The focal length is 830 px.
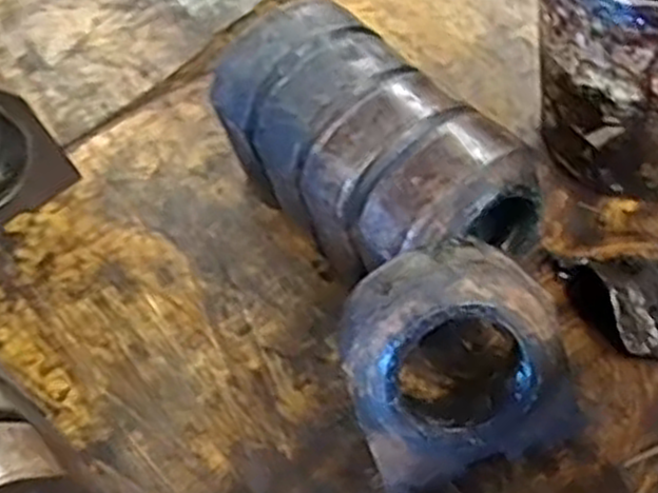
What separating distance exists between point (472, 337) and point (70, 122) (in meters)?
0.75

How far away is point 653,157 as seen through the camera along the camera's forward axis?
3.436ft

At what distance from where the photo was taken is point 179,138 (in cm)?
133.2

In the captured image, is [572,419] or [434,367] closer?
[572,419]

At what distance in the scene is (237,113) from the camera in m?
1.06

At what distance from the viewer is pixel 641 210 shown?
1.11 meters

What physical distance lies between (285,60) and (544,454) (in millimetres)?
561

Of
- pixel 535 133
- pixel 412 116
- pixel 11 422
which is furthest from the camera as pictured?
pixel 535 133

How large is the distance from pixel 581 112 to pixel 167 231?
60.4 cm

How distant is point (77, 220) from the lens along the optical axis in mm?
1275

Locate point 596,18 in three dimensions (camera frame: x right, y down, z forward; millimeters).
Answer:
(293, -251, 881)

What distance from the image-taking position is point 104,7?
151.2cm

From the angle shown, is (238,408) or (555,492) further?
(238,408)

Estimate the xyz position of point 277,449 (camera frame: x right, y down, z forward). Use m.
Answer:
(-0.058, 0.244, 1.010)

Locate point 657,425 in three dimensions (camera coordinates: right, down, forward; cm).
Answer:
(38.9, 21.3, 93.0)

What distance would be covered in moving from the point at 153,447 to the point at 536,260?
1.779 feet

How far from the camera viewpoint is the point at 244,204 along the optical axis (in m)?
1.23

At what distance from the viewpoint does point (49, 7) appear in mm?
1560

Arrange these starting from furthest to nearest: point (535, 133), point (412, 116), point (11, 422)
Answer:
point (535, 133) → point (412, 116) → point (11, 422)

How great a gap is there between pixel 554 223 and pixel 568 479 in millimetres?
369

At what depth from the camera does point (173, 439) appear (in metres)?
1.05

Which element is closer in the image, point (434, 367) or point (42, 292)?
point (434, 367)

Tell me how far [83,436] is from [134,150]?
458 mm
